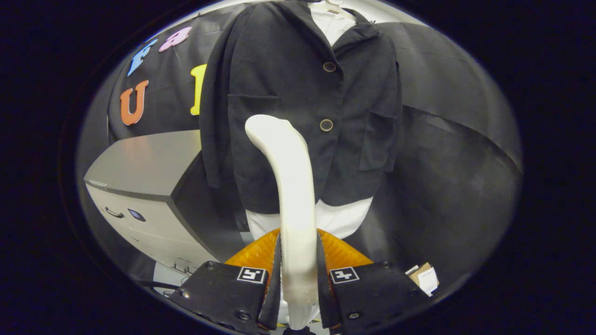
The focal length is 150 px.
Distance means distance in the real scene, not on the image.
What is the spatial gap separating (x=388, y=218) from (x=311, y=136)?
0.768m

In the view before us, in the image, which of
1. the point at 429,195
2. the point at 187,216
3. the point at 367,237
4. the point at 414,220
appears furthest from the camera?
the point at 367,237

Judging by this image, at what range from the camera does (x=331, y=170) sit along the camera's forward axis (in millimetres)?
295

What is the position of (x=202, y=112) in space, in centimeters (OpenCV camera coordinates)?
(-18.9, -12.5, 21.5)

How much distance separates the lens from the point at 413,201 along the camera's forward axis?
0.539 meters

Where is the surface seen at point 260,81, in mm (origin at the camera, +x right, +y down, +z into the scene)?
(-65, -159, 188)

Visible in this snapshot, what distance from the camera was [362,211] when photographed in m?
0.370

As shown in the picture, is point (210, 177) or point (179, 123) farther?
point (179, 123)

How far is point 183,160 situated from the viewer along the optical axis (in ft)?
0.686

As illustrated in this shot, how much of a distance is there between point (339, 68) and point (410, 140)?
493 mm

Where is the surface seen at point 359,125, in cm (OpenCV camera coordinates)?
(11.1, -9.9, 26.2)

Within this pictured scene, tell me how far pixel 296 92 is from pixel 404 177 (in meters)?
0.623

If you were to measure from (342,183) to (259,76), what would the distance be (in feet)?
0.930

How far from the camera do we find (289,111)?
222mm

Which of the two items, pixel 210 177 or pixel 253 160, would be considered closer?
pixel 253 160

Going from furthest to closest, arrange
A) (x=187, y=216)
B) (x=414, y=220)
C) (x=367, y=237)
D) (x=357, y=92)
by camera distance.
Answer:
1. (x=367, y=237)
2. (x=414, y=220)
3. (x=357, y=92)
4. (x=187, y=216)

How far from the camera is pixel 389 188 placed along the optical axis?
0.680m

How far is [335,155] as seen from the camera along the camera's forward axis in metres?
0.283

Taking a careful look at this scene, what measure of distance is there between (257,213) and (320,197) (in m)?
0.140

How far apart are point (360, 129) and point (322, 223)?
265 mm

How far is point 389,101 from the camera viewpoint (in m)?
0.254

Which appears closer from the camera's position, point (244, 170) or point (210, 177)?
point (244, 170)

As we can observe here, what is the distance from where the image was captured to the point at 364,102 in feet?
0.782
